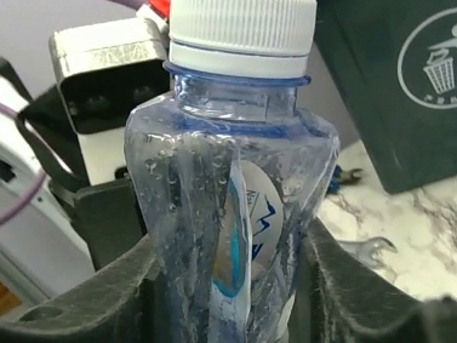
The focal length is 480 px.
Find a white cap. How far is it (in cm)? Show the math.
Location: (230, 29)
Opposite edges: (170, 22), (312, 37)
Size in pixels = √((312 - 170)² + (37 - 22)²) = 143 px
Actual size ≈ 3.1 cm
Distance = focal length × actual size / size in pixels = 480 × 3.1 / 143 = 10.4 cm
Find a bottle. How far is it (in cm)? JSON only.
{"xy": [230, 165], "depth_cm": 9.7}
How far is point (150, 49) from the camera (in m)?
0.184
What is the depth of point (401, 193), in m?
0.705
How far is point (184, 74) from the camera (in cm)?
10.2
